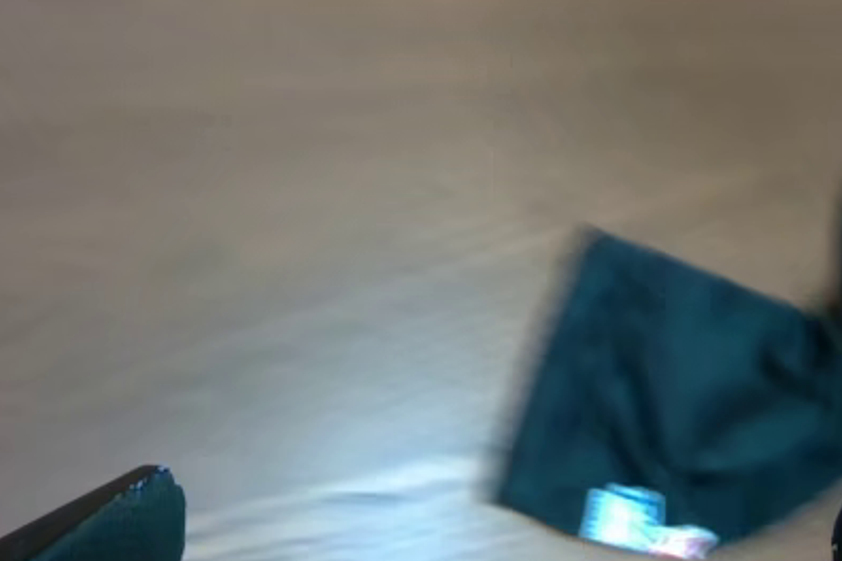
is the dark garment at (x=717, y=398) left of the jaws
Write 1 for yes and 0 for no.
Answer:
0
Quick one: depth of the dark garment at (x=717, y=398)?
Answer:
I'd estimate 14.0 in.
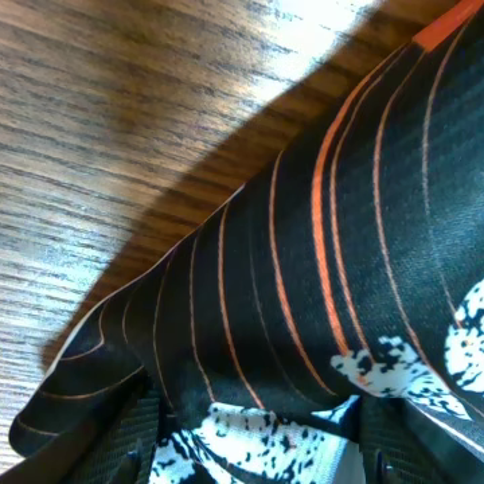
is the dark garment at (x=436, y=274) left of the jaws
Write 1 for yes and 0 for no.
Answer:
0
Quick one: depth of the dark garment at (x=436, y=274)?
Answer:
I'd estimate 2.6 in.
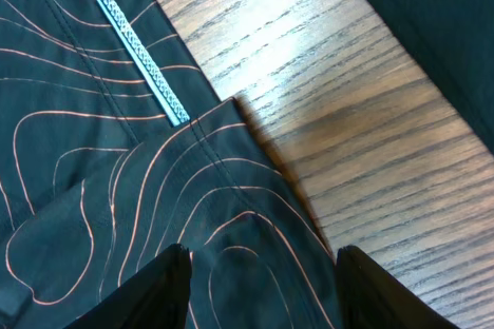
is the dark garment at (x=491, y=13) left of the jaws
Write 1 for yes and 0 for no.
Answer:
0
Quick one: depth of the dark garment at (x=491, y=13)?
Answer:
I'd estimate 4.7 in.
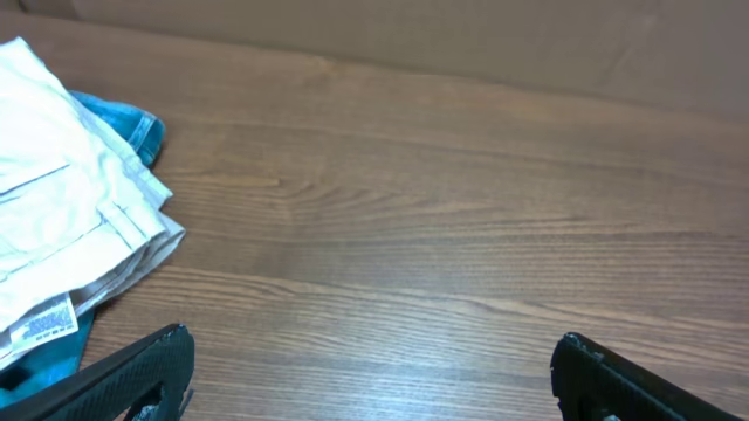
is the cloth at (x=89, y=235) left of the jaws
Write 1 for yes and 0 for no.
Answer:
1
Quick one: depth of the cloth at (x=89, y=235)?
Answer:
I'd estimate 11.7 in.
